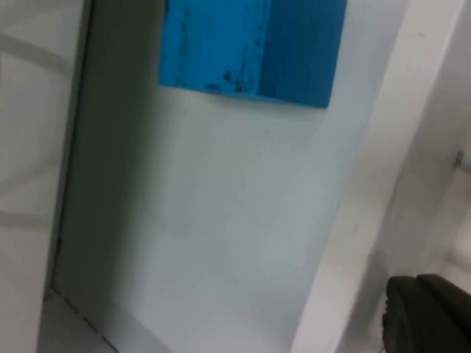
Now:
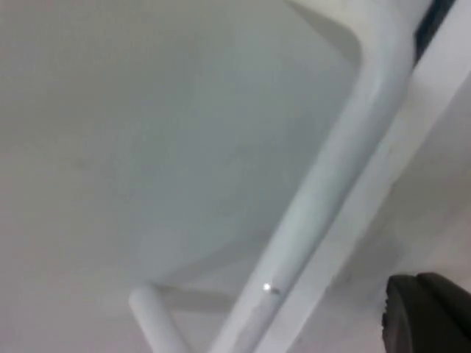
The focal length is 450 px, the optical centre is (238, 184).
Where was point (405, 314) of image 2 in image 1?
on the gripper
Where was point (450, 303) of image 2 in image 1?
on the gripper
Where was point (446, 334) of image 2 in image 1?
on the gripper
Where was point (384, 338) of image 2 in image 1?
on the gripper
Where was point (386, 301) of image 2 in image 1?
on the gripper
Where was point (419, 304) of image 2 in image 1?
on the gripper
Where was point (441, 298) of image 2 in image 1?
on the gripper
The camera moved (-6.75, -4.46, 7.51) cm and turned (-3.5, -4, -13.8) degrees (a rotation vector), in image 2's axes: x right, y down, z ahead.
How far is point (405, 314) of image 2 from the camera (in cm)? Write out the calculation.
Same point in image 1: it moves with the camera, so can't triangulate
Depth: about 9.9 cm
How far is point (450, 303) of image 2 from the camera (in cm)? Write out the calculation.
Same point in image 1: it moves with the camera, so can't triangulate
Depth: about 10.0 cm
